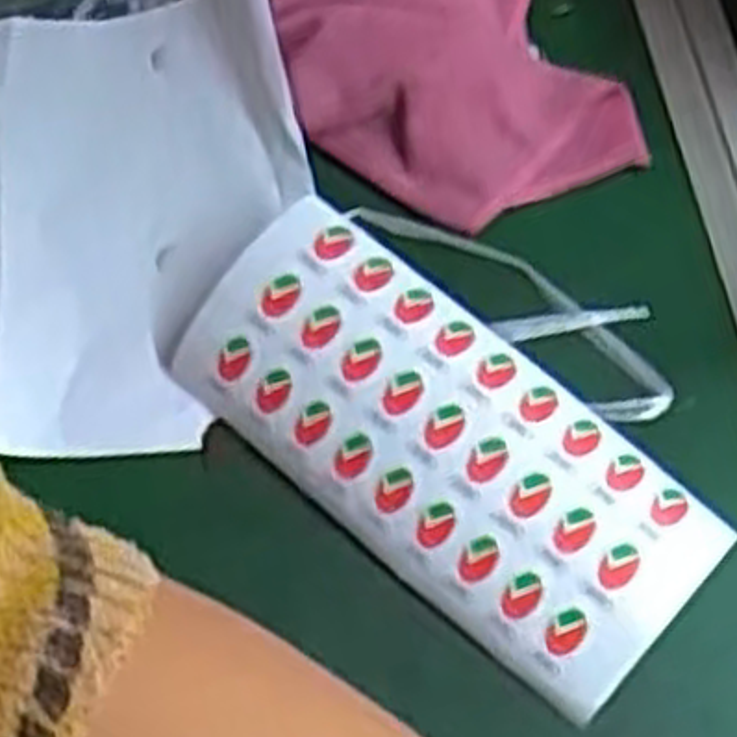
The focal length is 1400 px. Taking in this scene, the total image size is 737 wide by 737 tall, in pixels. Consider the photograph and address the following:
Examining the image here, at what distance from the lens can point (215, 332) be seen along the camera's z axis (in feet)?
1.95

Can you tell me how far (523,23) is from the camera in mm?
660

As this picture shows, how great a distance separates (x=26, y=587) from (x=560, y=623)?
1.021ft

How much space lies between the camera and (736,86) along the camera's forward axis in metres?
0.67

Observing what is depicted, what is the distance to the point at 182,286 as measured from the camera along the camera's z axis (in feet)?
2.05

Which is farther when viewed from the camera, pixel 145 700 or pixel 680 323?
pixel 680 323

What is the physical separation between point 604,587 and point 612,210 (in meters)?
0.19

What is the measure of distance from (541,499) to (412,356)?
79mm

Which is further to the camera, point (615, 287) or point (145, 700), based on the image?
point (615, 287)

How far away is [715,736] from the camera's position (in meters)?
0.53

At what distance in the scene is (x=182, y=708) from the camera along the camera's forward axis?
25.0cm

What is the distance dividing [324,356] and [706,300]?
0.557ft

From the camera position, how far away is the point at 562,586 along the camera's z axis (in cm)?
53.7

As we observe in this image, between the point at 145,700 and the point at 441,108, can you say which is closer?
the point at 145,700

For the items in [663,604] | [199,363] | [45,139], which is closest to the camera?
[663,604]

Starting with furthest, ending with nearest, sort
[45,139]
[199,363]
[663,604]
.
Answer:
[45,139] > [199,363] > [663,604]

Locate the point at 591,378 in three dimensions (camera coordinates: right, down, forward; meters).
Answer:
(0.096, 0.004, 0.600)

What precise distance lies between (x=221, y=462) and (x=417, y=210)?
0.15m

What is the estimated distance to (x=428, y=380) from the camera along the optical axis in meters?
0.56

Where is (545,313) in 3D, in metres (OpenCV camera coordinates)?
(0.077, -0.024, 0.611)

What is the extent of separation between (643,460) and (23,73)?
35.5cm

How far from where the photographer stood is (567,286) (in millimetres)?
616
